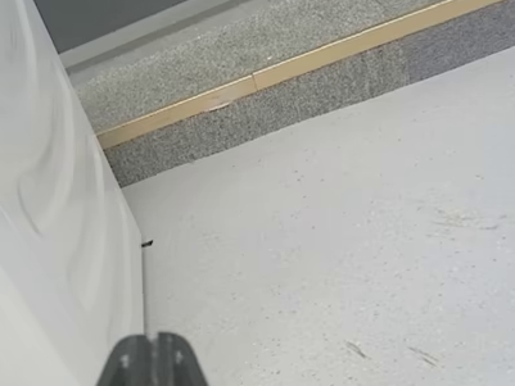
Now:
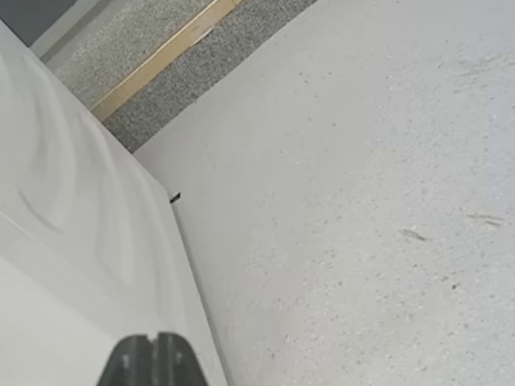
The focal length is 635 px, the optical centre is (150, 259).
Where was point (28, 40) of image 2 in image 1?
[59, 50]
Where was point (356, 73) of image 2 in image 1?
[344, 187]
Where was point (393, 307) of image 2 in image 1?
out of view
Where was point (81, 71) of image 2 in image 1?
[95, 97]
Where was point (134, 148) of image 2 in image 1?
[123, 184]
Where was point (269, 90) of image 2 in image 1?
[260, 175]
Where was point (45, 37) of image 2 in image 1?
[70, 54]
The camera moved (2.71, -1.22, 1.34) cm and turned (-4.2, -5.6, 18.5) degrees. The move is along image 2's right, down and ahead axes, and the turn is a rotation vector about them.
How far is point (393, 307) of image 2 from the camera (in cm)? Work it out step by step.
In image 1: out of view, so can't triangulate
Estimated depth ≈ 61.0 cm
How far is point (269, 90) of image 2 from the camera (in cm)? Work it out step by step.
In image 1: (260, 175)
Lens distortion: small
With the camera's turn undone = (260, 175) rotated by (4.2, 5.6, -18.5) degrees = (285, 84)
Shift in x = 285 − 269 = 16 px
Pixels from centre = 285 − 150 = 135 px
Depth = (focal length × move right − pixels from centre × move ahead) / shift = (635 × 2.71 − 135 × 1.34) / 16 = (1720.85 − 180.9) / 16 = 1539.95 / 16 = 96.2 cm
